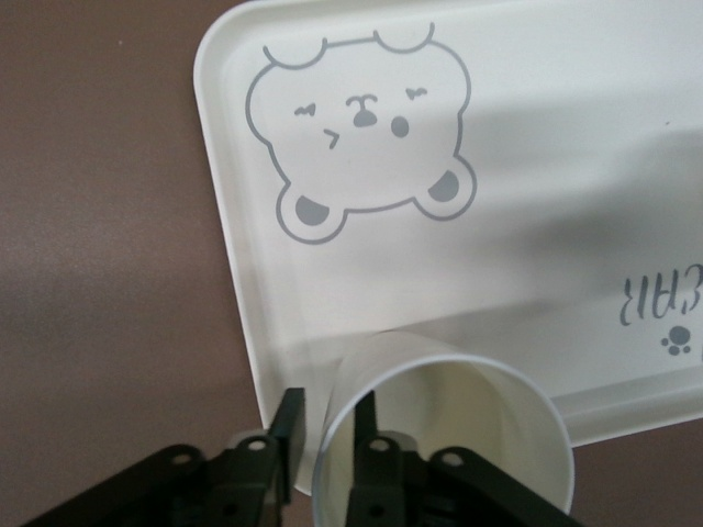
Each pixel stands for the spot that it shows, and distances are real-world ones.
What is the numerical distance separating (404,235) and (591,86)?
0.116 m

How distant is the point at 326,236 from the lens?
0.195m

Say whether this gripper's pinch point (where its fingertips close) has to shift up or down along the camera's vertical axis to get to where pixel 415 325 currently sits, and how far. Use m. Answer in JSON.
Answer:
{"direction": "up", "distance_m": 0.035}

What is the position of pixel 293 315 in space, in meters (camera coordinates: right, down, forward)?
(-0.028, 0.022, 0.196)

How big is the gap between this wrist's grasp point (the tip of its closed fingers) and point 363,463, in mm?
54

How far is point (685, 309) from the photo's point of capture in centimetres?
21.6

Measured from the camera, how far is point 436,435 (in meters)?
0.203

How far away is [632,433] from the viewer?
0.209 metres

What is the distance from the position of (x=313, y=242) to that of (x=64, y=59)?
13.3 centimetres

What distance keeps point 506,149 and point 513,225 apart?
0.036m

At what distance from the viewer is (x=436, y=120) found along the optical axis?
19.7cm

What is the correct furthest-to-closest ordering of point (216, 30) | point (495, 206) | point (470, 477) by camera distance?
point (495, 206) > point (216, 30) > point (470, 477)

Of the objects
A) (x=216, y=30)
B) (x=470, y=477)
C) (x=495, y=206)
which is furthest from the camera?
(x=495, y=206)

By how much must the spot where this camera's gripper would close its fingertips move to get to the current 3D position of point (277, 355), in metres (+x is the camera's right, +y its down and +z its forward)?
(-0.025, -0.022, 0.032)

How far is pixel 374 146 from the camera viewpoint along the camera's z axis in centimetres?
19.4

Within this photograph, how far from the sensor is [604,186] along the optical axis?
0.679 feet

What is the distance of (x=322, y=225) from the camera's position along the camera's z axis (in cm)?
19.5

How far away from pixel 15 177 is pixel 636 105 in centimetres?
28.9

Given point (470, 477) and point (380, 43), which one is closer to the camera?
point (470, 477)

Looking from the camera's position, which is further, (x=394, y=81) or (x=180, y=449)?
(x=394, y=81)

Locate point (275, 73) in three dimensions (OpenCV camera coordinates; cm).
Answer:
(-3.5, -8.7, 18.8)

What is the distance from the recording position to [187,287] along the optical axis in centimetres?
19.4

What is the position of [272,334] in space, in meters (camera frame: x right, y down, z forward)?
(-0.038, 0.030, 0.196)

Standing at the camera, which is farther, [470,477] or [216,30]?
[216,30]

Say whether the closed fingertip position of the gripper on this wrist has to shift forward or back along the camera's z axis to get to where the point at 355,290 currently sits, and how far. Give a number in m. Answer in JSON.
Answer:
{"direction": "forward", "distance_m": 0.034}

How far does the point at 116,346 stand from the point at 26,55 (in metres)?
0.132

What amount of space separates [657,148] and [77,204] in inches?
10.83
